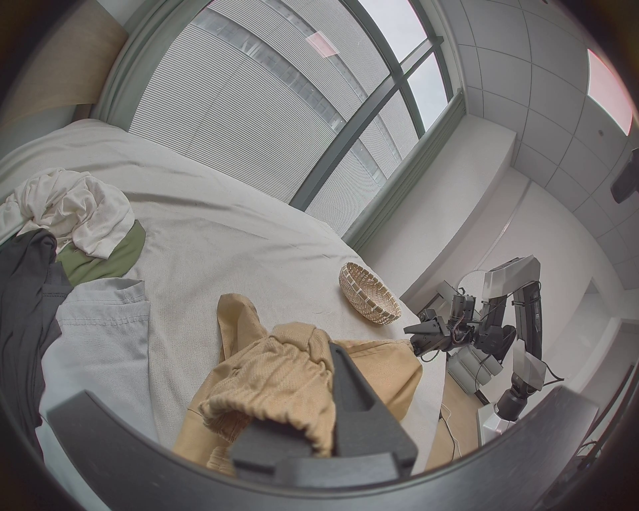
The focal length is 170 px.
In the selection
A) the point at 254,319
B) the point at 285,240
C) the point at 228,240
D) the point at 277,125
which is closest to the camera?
the point at 254,319

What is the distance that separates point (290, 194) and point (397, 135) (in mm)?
1288

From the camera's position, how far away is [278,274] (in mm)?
449

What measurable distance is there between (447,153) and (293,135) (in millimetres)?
1996

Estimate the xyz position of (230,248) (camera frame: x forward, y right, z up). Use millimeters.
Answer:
(400, -219, 19)

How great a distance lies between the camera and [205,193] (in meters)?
0.526

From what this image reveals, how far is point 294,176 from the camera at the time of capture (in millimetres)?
1365

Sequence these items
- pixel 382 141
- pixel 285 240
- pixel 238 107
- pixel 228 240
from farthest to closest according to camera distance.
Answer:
pixel 382 141, pixel 238 107, pixel 285 240, pixel 228 240

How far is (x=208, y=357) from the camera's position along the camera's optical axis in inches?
7.29

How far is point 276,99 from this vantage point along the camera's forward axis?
887mm

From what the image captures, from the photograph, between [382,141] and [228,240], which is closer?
[228,240]

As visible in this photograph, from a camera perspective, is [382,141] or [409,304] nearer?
[382,141]

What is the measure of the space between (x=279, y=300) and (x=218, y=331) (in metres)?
0.161

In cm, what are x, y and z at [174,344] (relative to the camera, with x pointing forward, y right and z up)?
(16.4, -18.4, -11.3)

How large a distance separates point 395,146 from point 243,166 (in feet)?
5.004

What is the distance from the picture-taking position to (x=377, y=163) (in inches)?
62.22

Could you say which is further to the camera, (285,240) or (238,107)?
(238,107)

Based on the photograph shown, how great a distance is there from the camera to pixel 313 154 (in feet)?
4.321

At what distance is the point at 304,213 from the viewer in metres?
1.432

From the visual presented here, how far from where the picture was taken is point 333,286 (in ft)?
1.971

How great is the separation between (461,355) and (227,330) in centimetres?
264.8

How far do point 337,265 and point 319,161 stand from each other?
1.021 meters

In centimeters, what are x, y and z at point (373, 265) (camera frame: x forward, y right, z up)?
(210.5, 68.8, -12.5)
